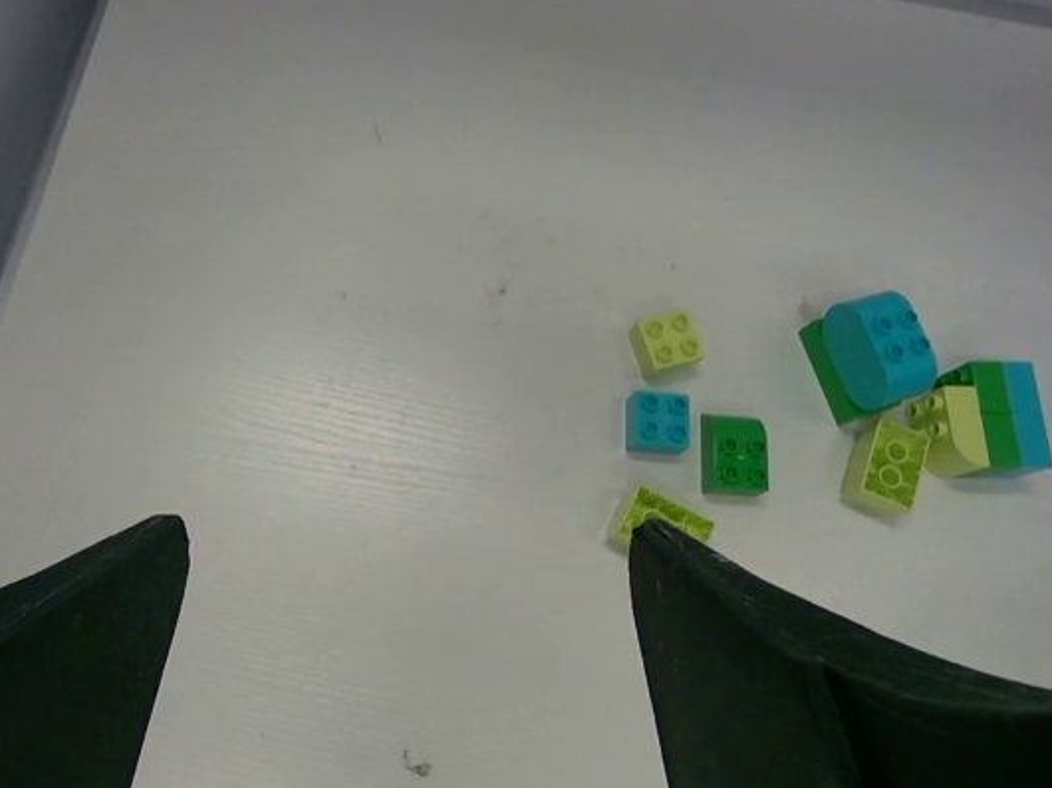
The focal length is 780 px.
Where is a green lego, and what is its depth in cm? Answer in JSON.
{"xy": [737, 443], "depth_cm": 43.2}
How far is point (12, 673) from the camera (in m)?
0.089
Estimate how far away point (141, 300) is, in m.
0.455
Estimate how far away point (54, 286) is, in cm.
45.4
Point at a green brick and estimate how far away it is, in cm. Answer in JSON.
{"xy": [846, 411], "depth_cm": 44.9}
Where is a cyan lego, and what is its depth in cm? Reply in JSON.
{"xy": [878, 342], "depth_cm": 41.4}
